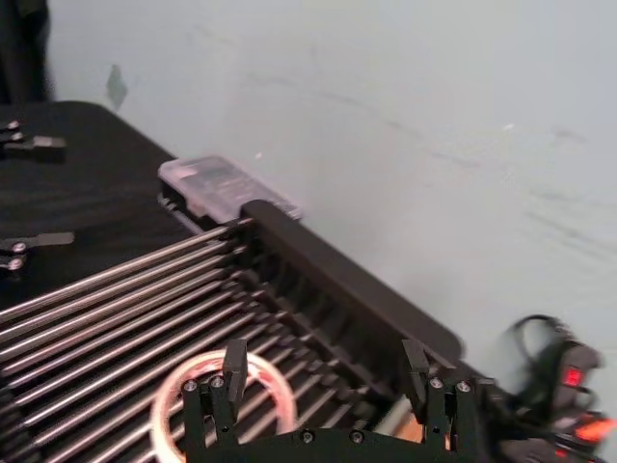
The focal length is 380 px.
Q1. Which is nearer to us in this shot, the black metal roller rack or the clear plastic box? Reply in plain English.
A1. It looks like the black metal roller rack is nearer.

